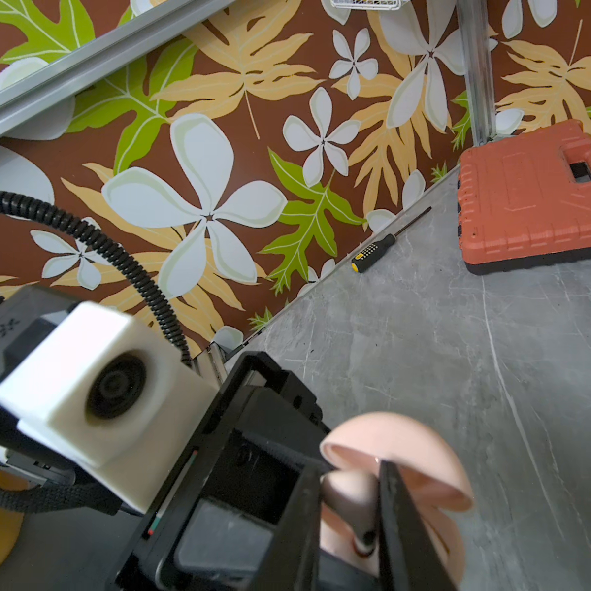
[request] how far do my fingers have to go to hit the lid at x=404, y=449, each way
I need it in centimetres.
[reply] right by 1.8, then up by 0.6, then forward by 0.7
[request] how far do my fingers have to go to hit the pale pink earbud at x=350, y=498, each way
I need it in centimetres.
[reply] right by 0.2, then down by 0.9, then forward by 0.2
